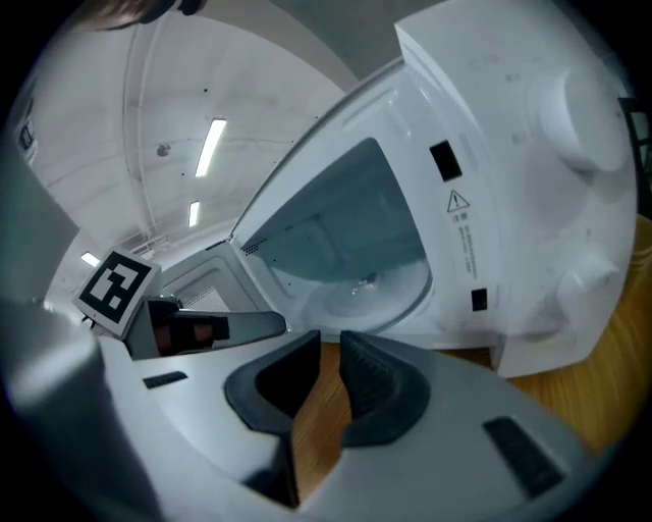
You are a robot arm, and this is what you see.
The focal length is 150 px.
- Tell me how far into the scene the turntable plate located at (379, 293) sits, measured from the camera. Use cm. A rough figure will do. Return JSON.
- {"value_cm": 25}
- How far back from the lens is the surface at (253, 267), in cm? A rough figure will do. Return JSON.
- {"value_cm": 27}
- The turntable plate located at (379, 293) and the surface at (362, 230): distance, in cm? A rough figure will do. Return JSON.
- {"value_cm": 19}
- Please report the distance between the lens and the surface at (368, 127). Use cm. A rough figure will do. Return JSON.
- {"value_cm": 8}
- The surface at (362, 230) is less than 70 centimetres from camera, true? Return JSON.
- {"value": true}
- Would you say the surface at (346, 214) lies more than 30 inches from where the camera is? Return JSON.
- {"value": false}
